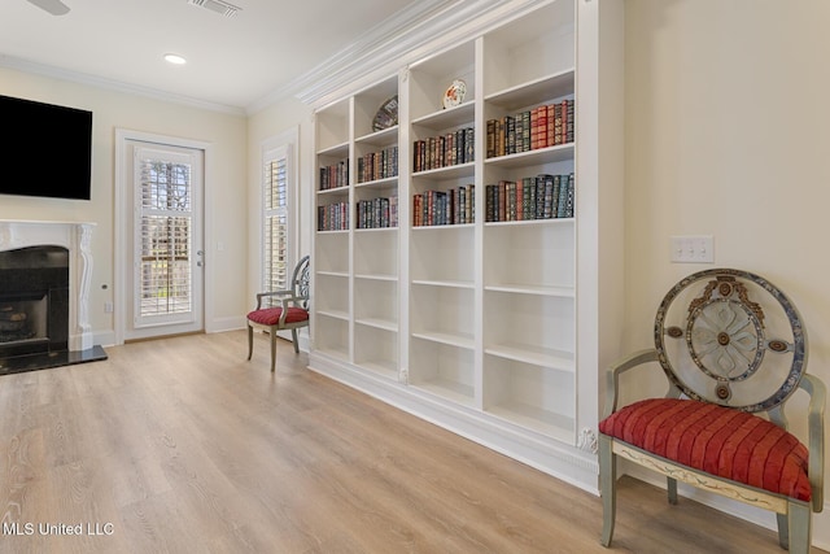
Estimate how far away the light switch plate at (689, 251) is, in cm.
191.4
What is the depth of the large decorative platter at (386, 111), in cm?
330.9
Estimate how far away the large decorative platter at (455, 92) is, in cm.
278.1
